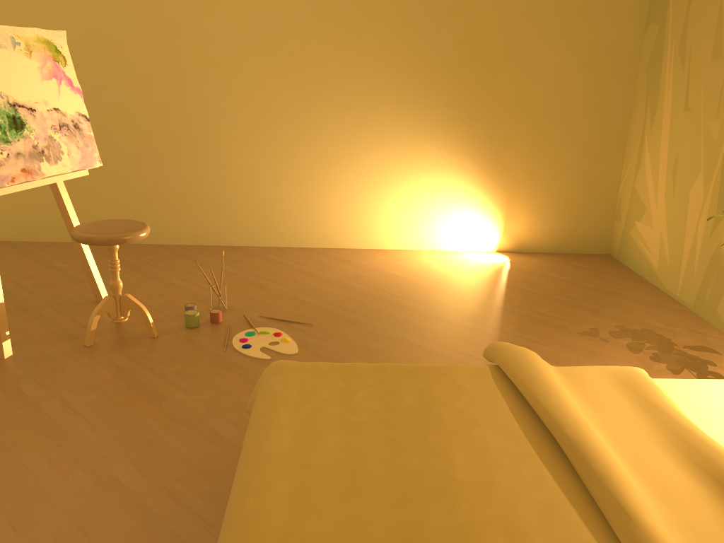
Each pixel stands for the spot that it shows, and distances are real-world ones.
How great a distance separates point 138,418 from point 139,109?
8.94 ft

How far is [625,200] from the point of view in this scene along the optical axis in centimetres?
461

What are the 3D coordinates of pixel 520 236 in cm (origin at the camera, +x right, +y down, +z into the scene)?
(121, -27, 479)

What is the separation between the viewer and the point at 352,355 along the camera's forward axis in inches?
118

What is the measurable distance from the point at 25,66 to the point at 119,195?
5.31 feet

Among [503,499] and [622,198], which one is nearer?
[503,499]

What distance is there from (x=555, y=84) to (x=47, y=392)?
373 centimetres

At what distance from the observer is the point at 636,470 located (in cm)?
147

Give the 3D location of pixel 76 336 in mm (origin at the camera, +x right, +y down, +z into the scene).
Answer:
(-1406, 321, 3081)

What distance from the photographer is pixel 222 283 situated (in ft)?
11.5

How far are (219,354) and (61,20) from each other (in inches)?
109

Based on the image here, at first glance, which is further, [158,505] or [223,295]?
[223,295]

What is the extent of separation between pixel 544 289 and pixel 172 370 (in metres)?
2.37

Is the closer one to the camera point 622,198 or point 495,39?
point 495,39

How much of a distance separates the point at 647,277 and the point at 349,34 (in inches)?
103

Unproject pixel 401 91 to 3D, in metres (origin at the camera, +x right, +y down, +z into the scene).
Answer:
(0.28, -1.27, 4.43)

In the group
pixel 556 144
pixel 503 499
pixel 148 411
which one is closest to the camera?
pixel 503 499

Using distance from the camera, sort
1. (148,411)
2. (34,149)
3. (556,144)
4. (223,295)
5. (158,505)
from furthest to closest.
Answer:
(556,144), (223,295), (34,149), (148,411), (158,505)

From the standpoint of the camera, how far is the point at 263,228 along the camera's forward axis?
470cm

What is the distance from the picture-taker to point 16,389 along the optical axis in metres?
2.58

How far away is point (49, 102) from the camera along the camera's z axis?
125 inches

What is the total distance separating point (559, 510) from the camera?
1.32 metres

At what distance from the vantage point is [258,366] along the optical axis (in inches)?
112
